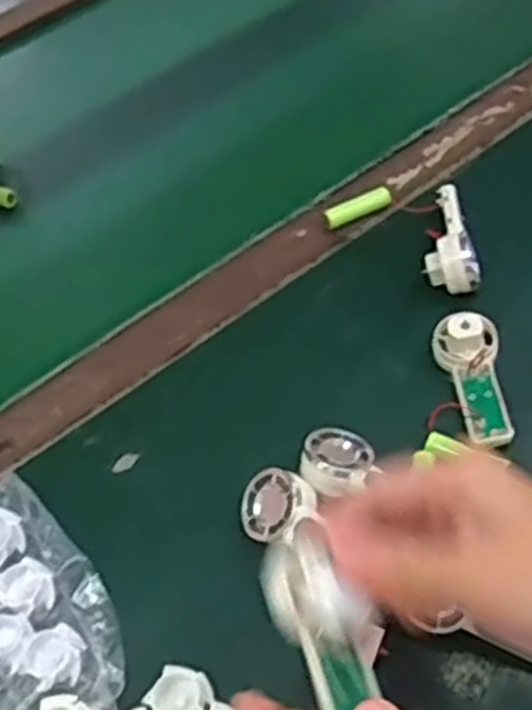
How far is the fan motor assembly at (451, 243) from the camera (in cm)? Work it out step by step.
Edges: (439, 187), (471, 294)
Physical size ≈ 7.6 cm
Apparent size = sqrt((471 - 439)^2 + (294 - 187)^2) = 112 px
Focal length ≈ 880 px
Distance = focal length * physical size / apparent size = 880 * 7.6 / 112 = 59.7 cm
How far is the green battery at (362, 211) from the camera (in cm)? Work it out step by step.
Edges: (325, 222), (392, 194)
Physical size ≈ 5.2 cm
Apparent size = sqrt((392 - 325)^2 + (222 - 194)^2) = 73 px
Distance = focal length * physical size / apparent size = 880 * 5.2 / 73 = 62.7 cm
